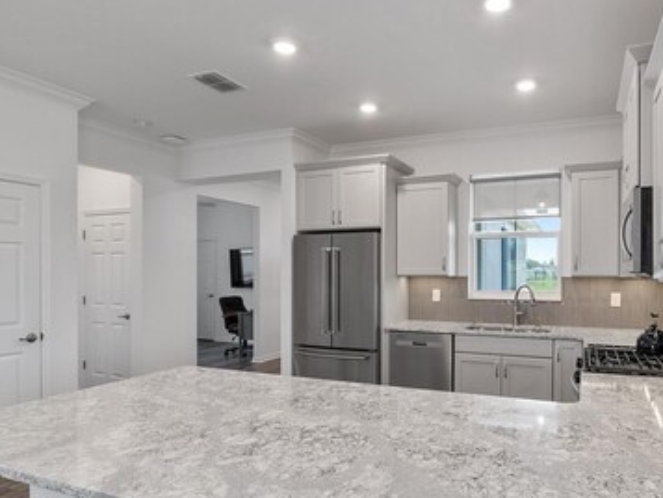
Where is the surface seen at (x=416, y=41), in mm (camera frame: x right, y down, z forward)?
(524, -1192, 2695)

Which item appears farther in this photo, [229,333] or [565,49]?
[229,333]

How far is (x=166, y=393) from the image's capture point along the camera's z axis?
1.98 meters

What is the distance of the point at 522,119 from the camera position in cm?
390

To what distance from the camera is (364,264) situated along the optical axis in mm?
4063

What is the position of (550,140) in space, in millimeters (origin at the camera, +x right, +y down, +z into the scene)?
(2011, -985, 3970)

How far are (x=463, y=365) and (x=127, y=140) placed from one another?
3.76 m

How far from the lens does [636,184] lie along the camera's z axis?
2.09 m

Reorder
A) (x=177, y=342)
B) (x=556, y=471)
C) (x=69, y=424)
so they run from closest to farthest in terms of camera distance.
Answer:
(x=556, y=471)
(x=69, y=424)
(x=177, y=342)

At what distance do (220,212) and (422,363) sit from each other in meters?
6.61

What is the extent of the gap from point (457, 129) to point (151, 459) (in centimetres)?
379

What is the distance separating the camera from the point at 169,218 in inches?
212

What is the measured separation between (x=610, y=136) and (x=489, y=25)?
6.67ft

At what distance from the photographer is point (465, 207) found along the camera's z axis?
14.4ft

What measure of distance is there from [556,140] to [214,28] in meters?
2.90

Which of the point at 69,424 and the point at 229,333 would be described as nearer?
the point at 69,424

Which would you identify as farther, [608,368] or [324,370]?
[324,370]

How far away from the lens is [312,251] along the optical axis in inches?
170

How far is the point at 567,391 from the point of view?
10.7 feet

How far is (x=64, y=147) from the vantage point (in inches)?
159

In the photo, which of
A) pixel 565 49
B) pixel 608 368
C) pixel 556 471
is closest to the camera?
pixel 556 471

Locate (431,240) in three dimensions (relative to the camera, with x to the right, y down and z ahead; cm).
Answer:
(96, -7, 418)

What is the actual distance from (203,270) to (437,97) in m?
7.07
